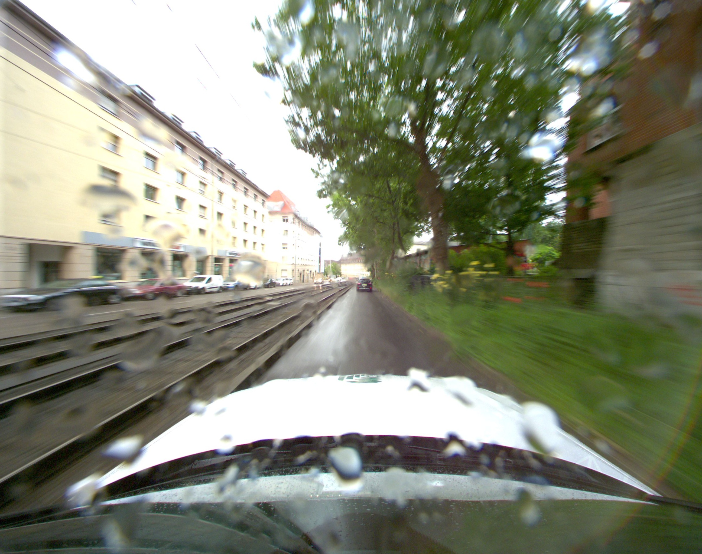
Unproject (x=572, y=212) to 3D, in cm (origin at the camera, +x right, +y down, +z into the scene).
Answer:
(1501, -429, 1824)

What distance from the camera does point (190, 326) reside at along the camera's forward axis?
8.92 metres

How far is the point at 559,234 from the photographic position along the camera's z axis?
51.0 ft

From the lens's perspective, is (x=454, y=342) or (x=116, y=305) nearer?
(x=454, y=342)

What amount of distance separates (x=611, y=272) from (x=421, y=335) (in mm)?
5993

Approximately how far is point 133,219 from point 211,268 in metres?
11.8

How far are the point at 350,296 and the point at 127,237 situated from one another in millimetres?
18841

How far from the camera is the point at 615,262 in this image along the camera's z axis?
7.70 m

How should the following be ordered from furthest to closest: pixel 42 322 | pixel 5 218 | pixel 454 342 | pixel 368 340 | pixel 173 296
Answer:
pixel 173 296
pixel 5 218
pixel 42 322
pixel 368 340
pixel 454 342

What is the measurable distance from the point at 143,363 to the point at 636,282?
1224 centimetres

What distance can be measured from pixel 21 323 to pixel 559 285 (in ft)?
71.0

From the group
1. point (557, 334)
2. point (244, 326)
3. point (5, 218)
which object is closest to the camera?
point (557, 334)

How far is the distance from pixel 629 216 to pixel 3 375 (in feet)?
49.0

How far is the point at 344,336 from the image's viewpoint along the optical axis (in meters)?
7.69

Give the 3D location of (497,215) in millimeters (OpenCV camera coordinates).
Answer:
(10108, -4208, 18748)

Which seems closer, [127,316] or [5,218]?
[127,316]

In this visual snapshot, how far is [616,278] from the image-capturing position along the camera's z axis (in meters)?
7.68

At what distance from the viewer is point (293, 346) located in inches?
245

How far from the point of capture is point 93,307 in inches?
559

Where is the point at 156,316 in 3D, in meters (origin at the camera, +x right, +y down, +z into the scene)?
(-8.02, 1.62, 10.56)

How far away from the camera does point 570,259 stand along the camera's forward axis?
1821 cm

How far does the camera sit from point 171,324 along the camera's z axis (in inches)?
380

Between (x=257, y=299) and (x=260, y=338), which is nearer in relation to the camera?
(x=260, y=338)
